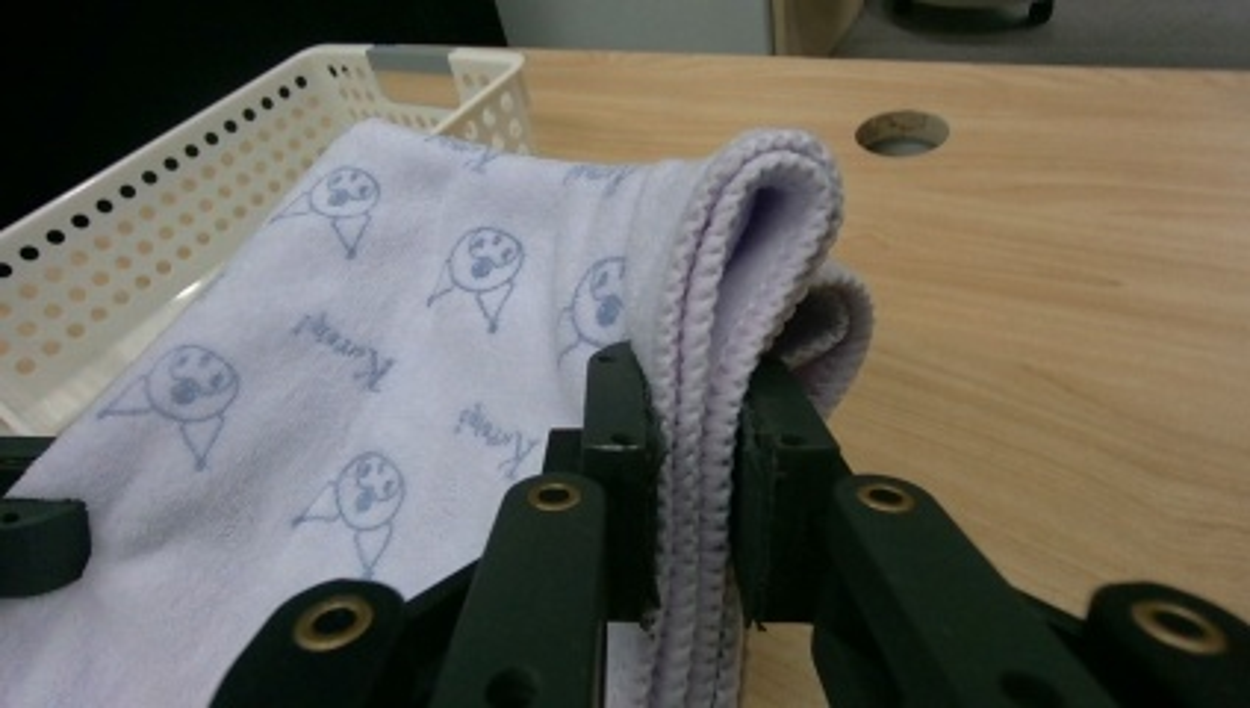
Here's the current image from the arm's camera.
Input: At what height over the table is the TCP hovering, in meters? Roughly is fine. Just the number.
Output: 0.12
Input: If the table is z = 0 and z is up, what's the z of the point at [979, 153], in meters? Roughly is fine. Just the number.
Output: 0.00
